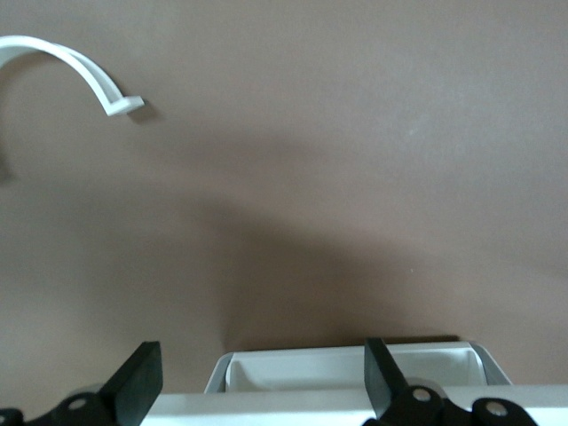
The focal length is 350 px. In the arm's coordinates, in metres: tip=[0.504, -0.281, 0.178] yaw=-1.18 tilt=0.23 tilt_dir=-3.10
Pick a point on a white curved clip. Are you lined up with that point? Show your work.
White curved clip: pixel (107, 95)
Spot straight below the gripper: (290, 224)
Gap right in the picture ≈ -0.157 m
Gap up in the picture ≈ 0.123 m
Picture right, in the arm's axes = (cos(yaw), sin(yaw)) = (cos(-1.18), sin(-1.18)) = (0.381, -0.925)
Picture up, in the arm's axes = (-sin(yaw), cos(yaw)) = (0.925, 0.381)
Move = gap right * picture right + gap up * picture up = -0.157 * (0.381, -0.925) + 0.123 * (0.925, 0.381) = (0.054, 0.192) m
Goal = tip + move = (0.504, -0.281) + (0.054, 0.192) = (0.558, -0.089) m
Distance to move = sqrt(0.054^2 + 0.192^2) = 0.199 m
Lined up (within 0.02 m)? 0.199 >= 0.02, so no
